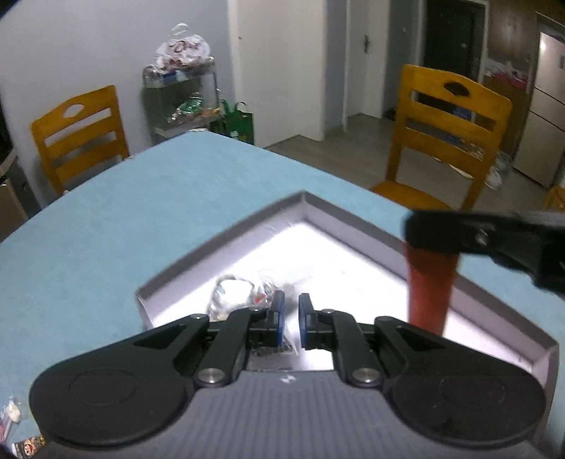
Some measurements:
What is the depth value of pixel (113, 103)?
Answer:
Its depth is about 0.855 m.
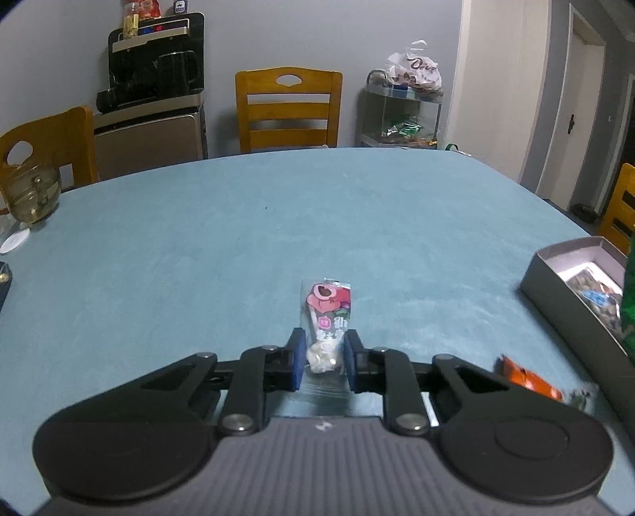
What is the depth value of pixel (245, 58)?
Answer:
Its depth is about 1.013 m.
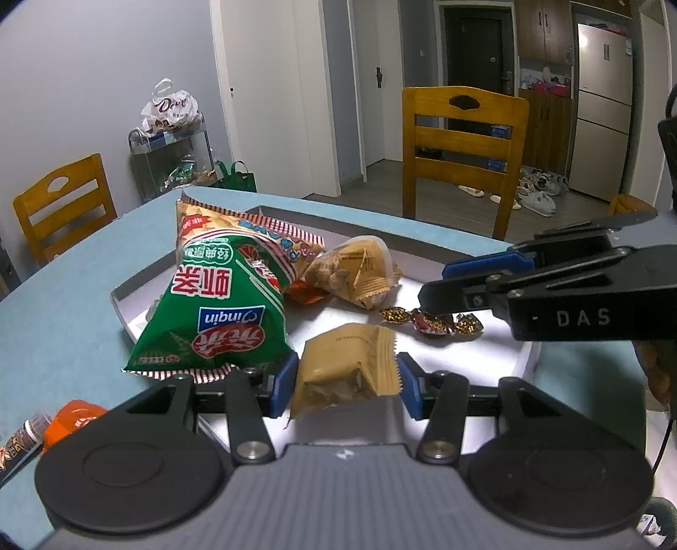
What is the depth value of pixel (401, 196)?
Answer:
Its depth is about 2.456 m.
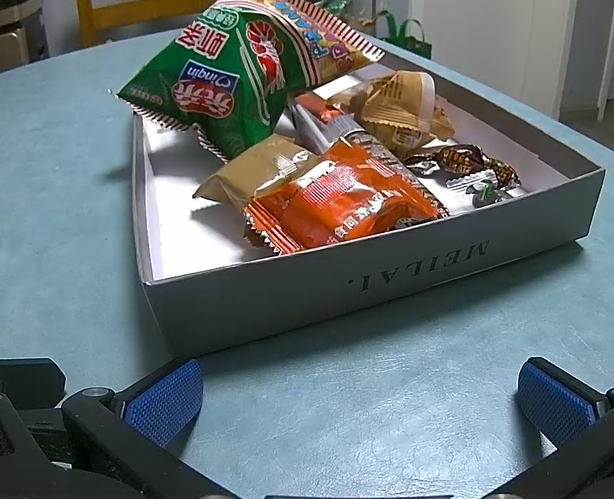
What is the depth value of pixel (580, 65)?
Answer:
Its depth is about 2.146 m.
